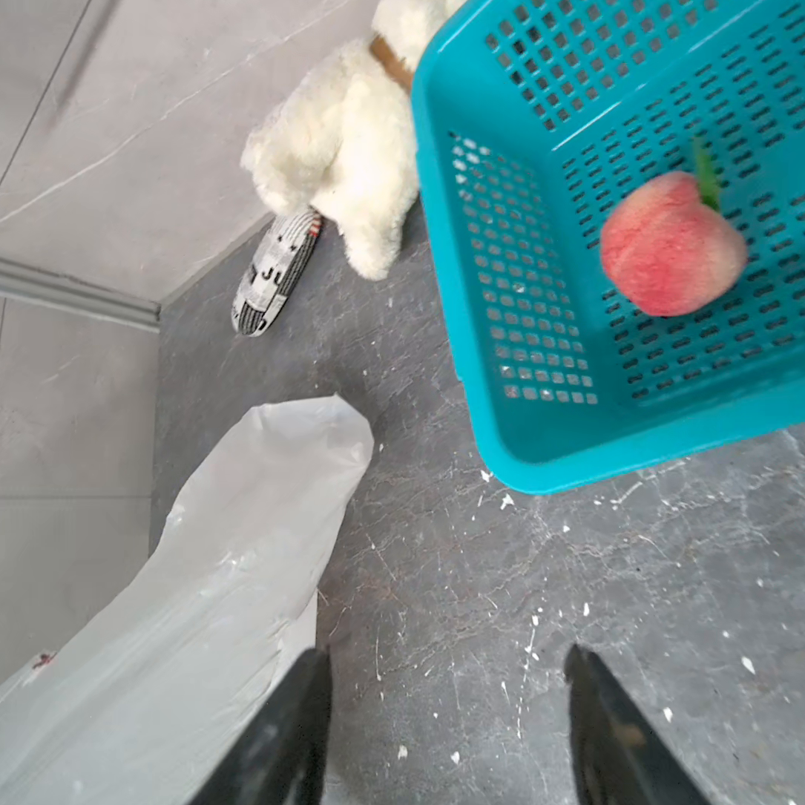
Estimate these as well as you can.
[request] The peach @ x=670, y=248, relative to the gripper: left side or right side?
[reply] Right
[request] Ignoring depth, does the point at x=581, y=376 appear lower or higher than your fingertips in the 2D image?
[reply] Higher
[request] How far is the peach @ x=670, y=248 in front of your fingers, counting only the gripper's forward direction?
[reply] Roughly 178 millimetres
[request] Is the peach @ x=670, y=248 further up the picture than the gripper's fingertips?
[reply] Yes
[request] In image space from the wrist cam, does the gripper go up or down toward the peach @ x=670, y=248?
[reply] Up
